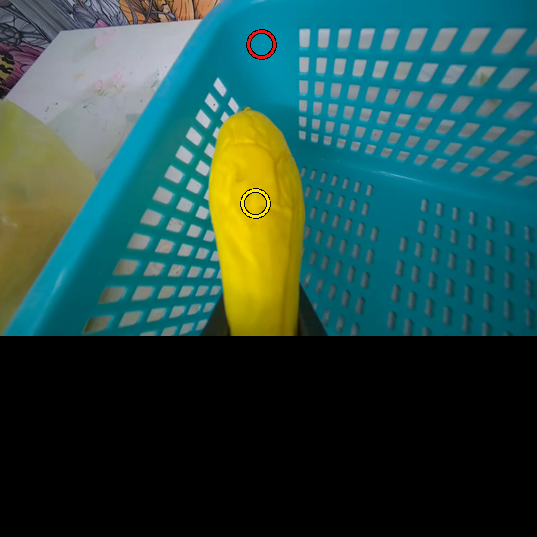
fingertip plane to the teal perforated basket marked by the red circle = 6.9 cm
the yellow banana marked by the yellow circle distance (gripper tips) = 4.9 cm
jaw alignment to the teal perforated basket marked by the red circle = right 0.1 cm, up 10.3 cm
